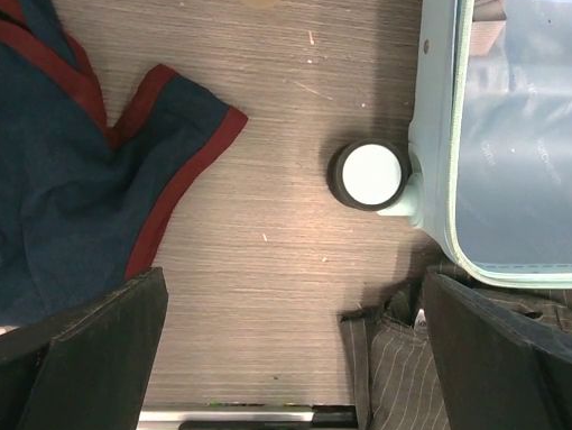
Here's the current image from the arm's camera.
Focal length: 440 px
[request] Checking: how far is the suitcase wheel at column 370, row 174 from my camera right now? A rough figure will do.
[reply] 0.33 meters
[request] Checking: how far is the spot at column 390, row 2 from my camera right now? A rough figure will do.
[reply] 0.35 meters
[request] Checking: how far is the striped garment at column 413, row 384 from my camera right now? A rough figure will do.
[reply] 0.37 meters
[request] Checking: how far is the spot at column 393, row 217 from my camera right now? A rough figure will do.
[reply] 0.39 meters
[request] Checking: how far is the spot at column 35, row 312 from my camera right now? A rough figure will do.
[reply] 0.32 meters
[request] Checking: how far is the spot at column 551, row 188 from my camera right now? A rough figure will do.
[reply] 0.38 meters
